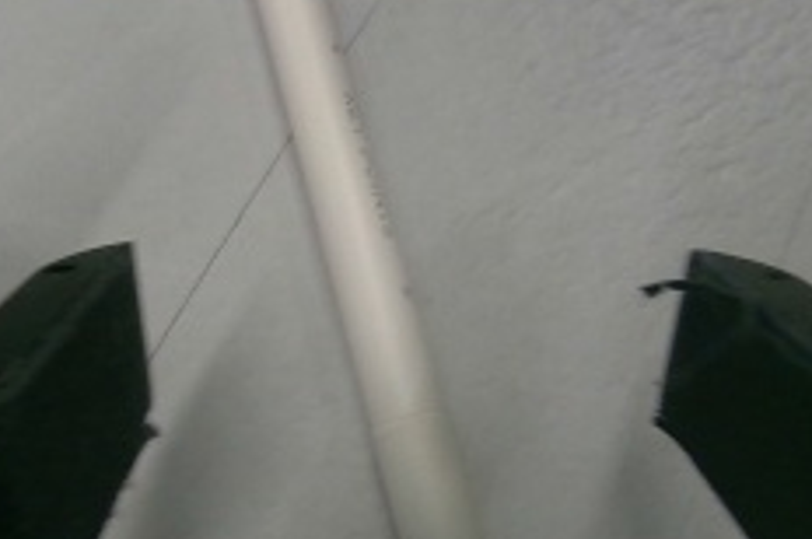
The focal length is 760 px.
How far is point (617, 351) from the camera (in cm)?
13.3
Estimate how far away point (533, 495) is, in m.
0.125
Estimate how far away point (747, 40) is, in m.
0.154
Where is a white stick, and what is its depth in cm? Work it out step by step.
Location: (414, 453)
Opposite edges: (330, 282), (401, 263)
Span in pixels = sqrt((401 - 330)**2 + (282 - 263)**2) = 73 px
True span ~ 1.2 cm
Depth = focal length * true span / span in pixels = 760 * 1.2 / 73 = 12.5 cm
